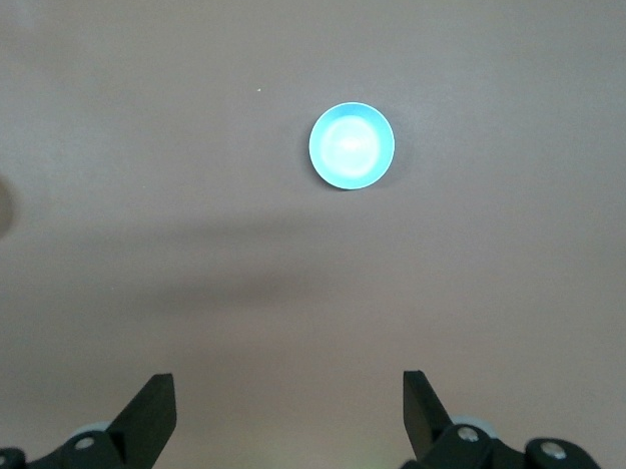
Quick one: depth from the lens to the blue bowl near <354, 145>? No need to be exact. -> 585 millimeters
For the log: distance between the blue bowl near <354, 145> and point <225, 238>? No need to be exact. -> 247 millimeters
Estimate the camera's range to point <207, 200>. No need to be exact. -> 611 millimeters
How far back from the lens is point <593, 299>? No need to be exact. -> 617 millimeters
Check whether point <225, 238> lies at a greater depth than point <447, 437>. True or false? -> true
